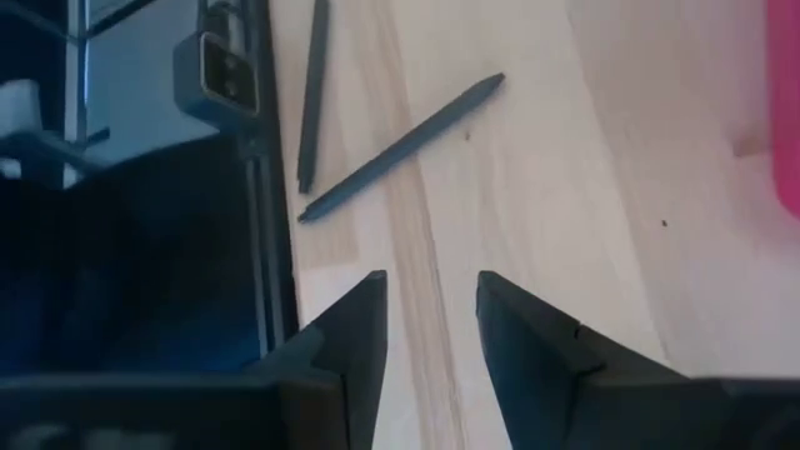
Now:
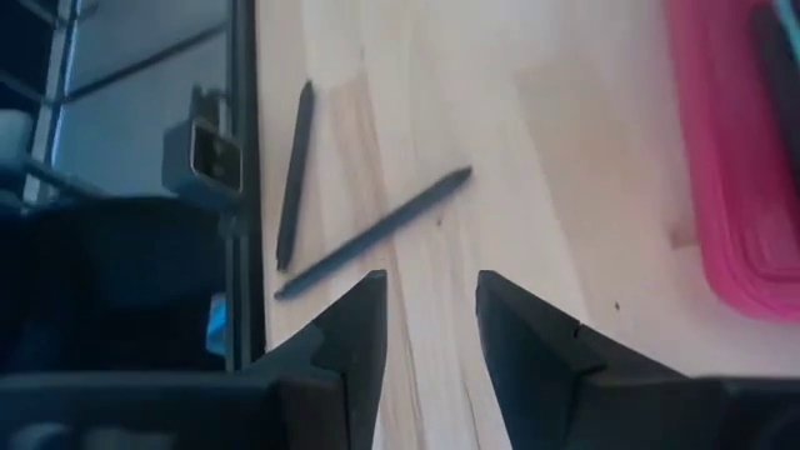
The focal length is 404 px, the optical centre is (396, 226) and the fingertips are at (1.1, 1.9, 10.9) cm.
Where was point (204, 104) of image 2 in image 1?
[211, 16]
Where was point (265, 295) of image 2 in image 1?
[289, 220]
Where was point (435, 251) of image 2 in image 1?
[464, 169]
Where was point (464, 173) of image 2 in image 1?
[495, 81]
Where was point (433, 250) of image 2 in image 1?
[461, 167]
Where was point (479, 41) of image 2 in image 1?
out of view
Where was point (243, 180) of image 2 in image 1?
[258, 99]
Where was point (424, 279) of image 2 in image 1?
[452, 198]
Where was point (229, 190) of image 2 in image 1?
[245, 110]
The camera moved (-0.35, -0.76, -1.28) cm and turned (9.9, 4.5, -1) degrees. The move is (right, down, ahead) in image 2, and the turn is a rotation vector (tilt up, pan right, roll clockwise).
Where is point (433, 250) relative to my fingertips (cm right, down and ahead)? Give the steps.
Match in image 1: (461, 167)
Lens distortion: small
With the camera's turn undone = (461, 167) rotated by (-9.9, -4.5, 1) degrees = (429, 238)
Shift in y = 238 − 250 = -12 px
Pixels from centre = 238 − 226 = 12 px
Depth = (focal length × move down − pixels from centre × move ahead) ÷ shift = (404 × (-0.76) − 12 × (-1.28)) ÷ (-12) = (-307.04 − (-15.36)) ÷ (-12) = -291.68 ÷ (-12) = 24.3 cm
Right of the camera = (x − centre x) × depth ÷ focal length = (433 − 396) × 24.3 ÷ 404 = 2.2 cm
Down from the camera = (y − centre y) × depth ÷ focal length = (250 − 226) × 24.3 ÷ 404 = 1.4 cm
Offset = (right, down, depth) − fingertips = (2.2, 1.4, 24.3) − (1.1, 1.9, 10.9) = (1.1, -0.5, 13.4) cm
Between the fingers? no
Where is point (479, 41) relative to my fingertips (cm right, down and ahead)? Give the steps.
Match in image 1: out of view, so can't triangulate
Depth by eye ≈ 27.5 cm
Right of the camera = (x − centre x) × depth ÷ focal length = (479 − 396) × 27.5 ÷ 404 = 5.6 cm
Down from the camera = (y − centre y) × depth ÷ focal length = (41 − 226) × 27.5 ÷ 404 = -12.6 cm
Offset = (right, down, depth) − fingertips = (5.6, -12.6, 27.5) − (1.1, 1.9, 10.9) = (4.5, -14.5, 16.6) cm
Between the fingers? no
